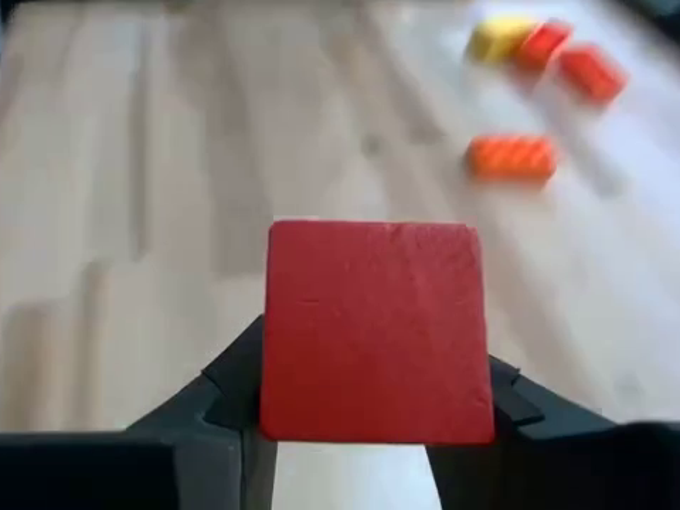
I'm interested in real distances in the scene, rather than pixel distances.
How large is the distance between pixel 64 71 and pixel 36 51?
51 mm

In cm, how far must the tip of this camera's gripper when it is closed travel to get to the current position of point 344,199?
25.5

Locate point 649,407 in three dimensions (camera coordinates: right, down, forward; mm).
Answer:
(182, 90, 284)

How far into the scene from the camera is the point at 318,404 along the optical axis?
0.063 metres

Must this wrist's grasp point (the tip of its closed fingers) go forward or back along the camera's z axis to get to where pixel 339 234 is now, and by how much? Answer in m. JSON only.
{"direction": "back", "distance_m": 0.040}

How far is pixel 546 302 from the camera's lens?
0.321 meters

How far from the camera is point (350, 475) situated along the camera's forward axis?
0.239 meters

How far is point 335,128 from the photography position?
408 mm

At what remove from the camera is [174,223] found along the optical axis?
325 mm

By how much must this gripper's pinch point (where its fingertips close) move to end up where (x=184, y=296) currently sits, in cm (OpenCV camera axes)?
(-10.2, 0.9, 18.0)

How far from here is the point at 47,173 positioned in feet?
1.110

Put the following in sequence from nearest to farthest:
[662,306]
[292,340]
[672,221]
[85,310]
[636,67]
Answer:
1. [292,340]
2. [85,310]
3. [662,306]
4. [672,221]
5. [636,67]

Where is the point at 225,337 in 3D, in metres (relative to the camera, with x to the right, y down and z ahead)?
(-0.070, 0.051, 0.277)

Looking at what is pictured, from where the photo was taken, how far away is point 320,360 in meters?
0.064

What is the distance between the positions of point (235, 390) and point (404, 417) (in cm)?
2.5

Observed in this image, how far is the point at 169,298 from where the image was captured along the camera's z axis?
11.33 inches

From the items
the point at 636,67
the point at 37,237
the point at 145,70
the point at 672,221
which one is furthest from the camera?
the point at 636,67

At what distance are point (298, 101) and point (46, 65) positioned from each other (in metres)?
0.248

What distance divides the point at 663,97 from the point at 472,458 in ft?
1.847

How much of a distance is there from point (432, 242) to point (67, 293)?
28.3 cm

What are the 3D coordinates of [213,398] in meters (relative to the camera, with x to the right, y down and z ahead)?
(-0.018, 0.021, 0.065)

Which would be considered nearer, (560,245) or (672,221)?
(560,245)

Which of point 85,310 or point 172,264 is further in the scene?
point 172,264

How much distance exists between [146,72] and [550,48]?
0.407 m

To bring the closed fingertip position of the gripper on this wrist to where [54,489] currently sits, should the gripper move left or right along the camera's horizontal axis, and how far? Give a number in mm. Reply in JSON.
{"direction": "left", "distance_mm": 25}

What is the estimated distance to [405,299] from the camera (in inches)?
2.64
